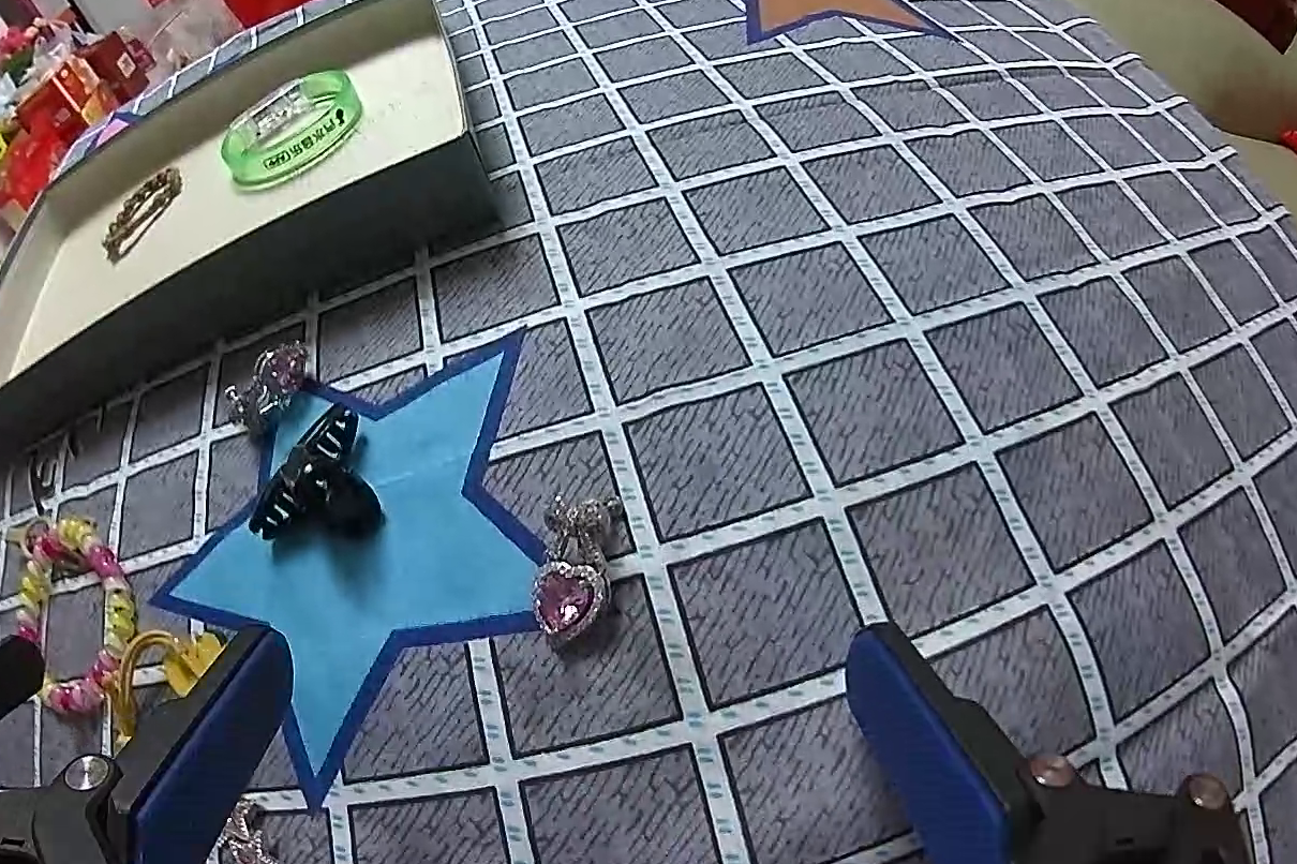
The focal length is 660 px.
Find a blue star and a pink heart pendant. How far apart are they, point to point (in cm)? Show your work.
Blue star: at (444, 570), depth: about 15.7 cm
Pink heart pendant: at (569, 594), depth: about 13.9 cm
Gap in the image plane: about 3.0 cm
Depth gap = 15.7 - 13.9 = 1.8 cm
Total distance = sqrt(gap in the image plane^2 + depth gap^2) = sqrt(3.0^2 + 1.8^2) = 3.5 cm
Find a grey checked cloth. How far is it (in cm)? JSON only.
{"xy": [956, 338], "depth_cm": 15.5}
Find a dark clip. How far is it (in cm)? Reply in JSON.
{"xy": [318, 482], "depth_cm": 15.9}
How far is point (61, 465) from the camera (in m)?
0.215
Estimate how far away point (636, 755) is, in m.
0.126
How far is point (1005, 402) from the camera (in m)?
0.143
